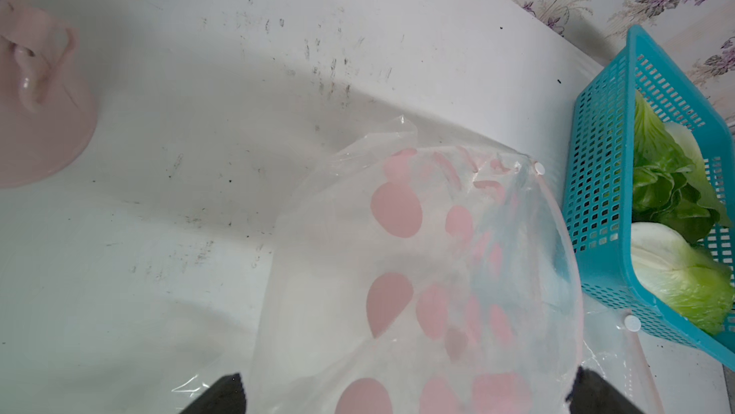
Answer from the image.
Q1. which way to nudge the arm for the basket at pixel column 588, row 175, left or right
A1. The answer is right.

Q2. Tell me which way, left or right, the TCP should go for the pink cup.
A2. The answer is left.

Q3. How far in front of the end effector tip, along its axis, is the pink cup? Answer in mm.
A3. 93 millimeters or so.

